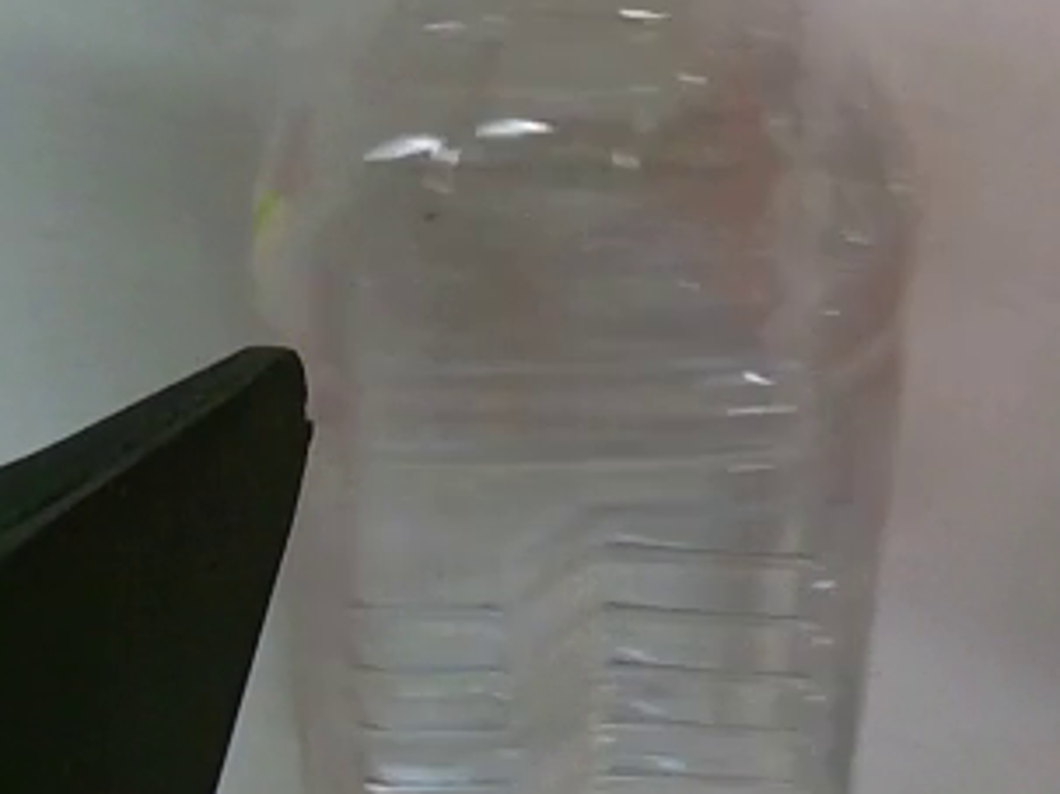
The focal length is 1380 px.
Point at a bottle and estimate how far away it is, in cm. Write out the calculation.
Location: (582, 358)
Edges: (278, 320), (900, 320)
Size in the image = 900 - 278 = 622 px
Real size ≈ 10.8 cm
Distance = focal length * real size / size in the image = 1380 * 10.8 / 622 = 24.0 cm
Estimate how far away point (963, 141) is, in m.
0.231
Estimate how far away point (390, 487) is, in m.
0.251
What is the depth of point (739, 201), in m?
0.232
